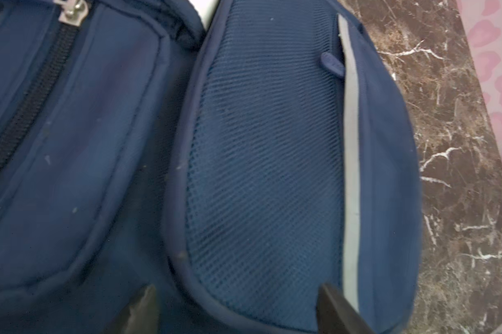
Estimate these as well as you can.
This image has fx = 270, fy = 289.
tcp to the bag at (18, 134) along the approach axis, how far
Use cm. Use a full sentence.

In the pointing direction, the distance still to close between the jaws and the bag at (18, 134) is 2.6 centimetres.

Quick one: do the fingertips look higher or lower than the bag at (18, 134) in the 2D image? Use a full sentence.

In the 2D image, the fingertips appear lower than the bag at (18, 134).

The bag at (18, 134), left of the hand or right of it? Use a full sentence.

With the gripper as reference, the bag at (18, 134) sits to the left.

